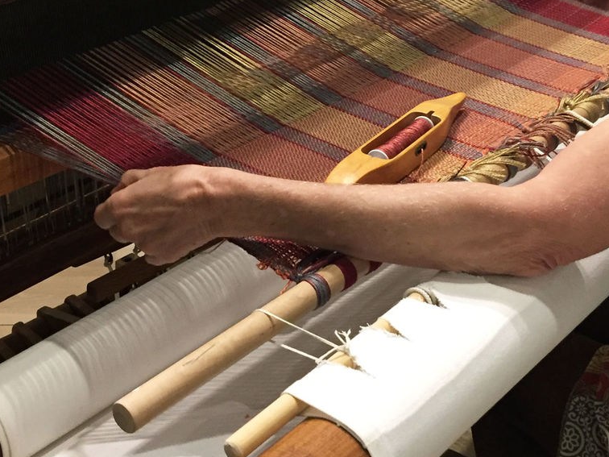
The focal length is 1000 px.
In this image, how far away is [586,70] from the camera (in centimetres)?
147

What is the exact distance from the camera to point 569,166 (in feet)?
2.88

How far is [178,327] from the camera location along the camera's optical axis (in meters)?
1.06

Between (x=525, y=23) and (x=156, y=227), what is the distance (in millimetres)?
858

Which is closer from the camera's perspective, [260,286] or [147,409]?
[147,409]

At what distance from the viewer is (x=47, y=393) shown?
96 cm

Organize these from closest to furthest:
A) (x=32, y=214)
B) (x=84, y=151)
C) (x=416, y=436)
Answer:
(x=416, y=436), (x=84, y=151), (x=32, y=214)

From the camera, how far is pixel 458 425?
2.70ft

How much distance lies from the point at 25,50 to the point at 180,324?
1.26 feet

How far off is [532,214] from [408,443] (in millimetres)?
246

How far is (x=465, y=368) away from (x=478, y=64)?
2.45 feet

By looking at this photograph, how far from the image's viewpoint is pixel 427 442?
2.60 feet

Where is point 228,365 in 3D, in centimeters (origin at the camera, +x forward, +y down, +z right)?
(86, 12, -6)

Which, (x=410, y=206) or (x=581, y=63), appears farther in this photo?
(x=581, y=63)

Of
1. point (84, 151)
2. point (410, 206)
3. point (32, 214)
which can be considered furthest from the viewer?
point (32, 214)

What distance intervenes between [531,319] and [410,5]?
81 cm

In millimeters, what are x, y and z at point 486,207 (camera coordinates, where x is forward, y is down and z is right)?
(908, -19, 165)

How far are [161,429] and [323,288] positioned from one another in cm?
21

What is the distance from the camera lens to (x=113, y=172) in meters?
1.10

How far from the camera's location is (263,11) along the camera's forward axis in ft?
4.72

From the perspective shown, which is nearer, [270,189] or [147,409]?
[147,409]

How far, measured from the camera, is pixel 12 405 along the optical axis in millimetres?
934

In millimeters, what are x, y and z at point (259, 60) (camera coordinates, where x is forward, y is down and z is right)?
(1368, -232, -61)
